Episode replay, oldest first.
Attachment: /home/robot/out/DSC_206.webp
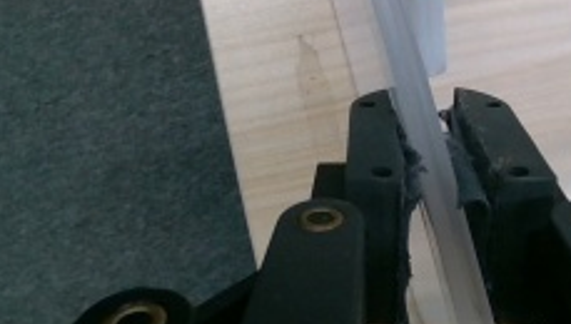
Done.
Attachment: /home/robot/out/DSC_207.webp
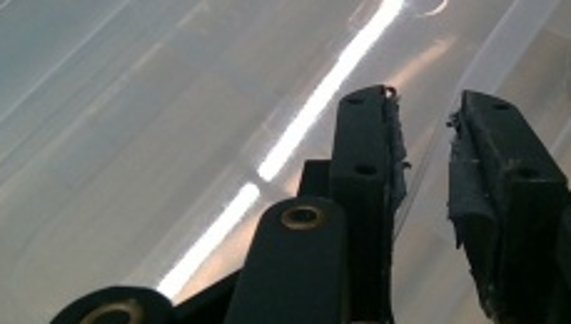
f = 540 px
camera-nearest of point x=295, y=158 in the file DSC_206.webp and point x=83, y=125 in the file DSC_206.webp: Point x=295, y=158 in the file DSC_206.webp
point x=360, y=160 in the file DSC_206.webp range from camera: 8.5 cm
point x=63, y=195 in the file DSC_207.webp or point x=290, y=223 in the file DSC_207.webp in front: Point x=290, y=223 in the file DSC_207.webp
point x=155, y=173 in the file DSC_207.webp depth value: 28.0 cm
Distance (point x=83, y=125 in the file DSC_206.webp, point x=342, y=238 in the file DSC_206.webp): 83.2 cm
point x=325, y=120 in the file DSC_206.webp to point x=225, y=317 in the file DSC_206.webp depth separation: 11.1 cm
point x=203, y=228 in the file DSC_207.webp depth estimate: 26.4 cm
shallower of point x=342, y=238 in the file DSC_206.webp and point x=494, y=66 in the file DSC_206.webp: Point x=342, y=238 in the file DSC_206.webp
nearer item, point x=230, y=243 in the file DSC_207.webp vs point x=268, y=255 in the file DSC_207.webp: Point x=268, y=255 in the file DSC_207.webp
